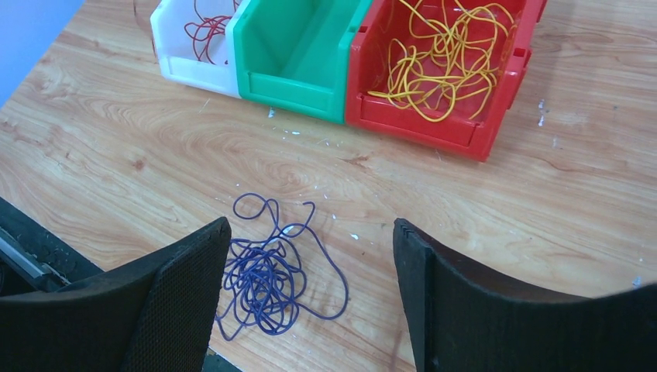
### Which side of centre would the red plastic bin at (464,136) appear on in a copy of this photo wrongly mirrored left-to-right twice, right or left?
right

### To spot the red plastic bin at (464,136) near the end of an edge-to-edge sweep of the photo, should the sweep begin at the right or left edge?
left

